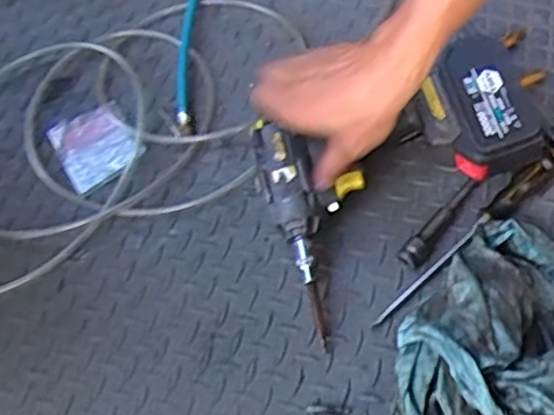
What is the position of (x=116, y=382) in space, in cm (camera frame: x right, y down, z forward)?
(-14.0, 15.4, 64.3)

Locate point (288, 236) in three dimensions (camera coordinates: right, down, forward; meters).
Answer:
(0.012, 0.026, 0.633)

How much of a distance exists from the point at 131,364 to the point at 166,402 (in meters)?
0.051

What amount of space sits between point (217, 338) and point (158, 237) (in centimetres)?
13.2

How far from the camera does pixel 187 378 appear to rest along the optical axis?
63.0cm

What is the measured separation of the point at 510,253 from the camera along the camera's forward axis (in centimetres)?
59.4

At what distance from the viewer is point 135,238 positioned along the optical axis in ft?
2.355

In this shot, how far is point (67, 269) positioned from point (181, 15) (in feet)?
1.144

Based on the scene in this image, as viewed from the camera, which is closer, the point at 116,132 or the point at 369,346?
the point at 369,346

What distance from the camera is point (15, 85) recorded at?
2.805 feet

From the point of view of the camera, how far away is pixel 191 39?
812 millimetres

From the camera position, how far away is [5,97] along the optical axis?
0.851m

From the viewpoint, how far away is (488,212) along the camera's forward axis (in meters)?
0.621

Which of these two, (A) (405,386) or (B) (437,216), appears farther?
(B) (437,216)

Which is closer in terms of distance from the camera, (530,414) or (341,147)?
(530,414)

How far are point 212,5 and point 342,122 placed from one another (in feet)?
1.241

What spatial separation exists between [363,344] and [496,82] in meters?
0.265

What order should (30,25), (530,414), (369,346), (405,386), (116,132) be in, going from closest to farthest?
(530,414) < (405,386) < (369,346) < (116,132) < (30,25)

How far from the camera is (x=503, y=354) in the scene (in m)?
0.475

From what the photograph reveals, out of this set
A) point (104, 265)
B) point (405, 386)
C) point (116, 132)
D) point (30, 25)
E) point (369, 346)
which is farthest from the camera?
point (30, 25)

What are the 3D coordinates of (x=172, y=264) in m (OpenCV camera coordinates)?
(-0.101, 0.054, 0.692)

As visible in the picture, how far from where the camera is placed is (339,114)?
21.16 inches

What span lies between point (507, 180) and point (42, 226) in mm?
469
